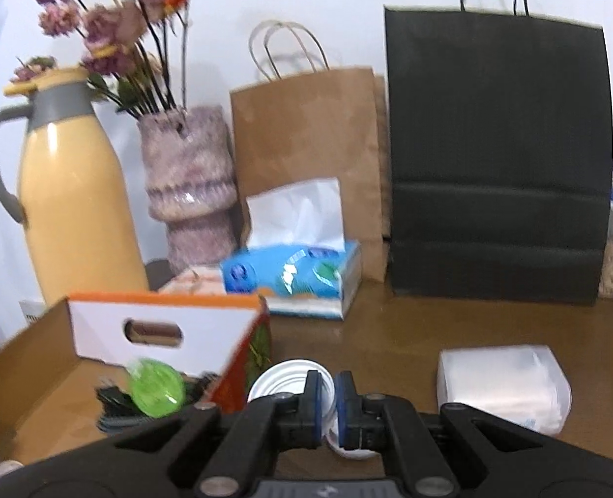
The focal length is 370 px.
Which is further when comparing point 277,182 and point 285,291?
point 277,182

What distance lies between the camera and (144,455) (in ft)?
0.196

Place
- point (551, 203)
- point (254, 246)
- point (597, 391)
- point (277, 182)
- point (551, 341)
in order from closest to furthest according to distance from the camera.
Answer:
point (597, 391) → point (551, 341) → point (551, 203) → point (254, 246) → point (277, 182)

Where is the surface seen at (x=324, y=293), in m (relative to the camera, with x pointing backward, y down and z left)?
(-0.358, 0.043, -0.018)

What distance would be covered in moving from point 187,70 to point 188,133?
16.6cm

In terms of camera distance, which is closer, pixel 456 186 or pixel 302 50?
pixel 456 186

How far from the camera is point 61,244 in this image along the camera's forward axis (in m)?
0.323

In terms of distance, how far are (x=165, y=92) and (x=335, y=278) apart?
0.314m

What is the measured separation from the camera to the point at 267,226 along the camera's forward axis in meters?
0.442

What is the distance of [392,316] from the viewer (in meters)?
0.363

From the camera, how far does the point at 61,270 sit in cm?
33.0

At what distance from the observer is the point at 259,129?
0.473 meters

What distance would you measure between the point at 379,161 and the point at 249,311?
0.254m

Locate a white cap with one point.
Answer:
(278, 380)

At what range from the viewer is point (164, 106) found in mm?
434

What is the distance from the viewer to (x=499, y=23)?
0.291m

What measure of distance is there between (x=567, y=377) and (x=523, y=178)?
203mm

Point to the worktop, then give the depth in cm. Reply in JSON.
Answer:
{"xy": [500, 326], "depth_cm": 32.0}

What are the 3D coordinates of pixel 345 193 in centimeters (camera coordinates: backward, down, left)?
(-43.9, -6.7, -4.6)
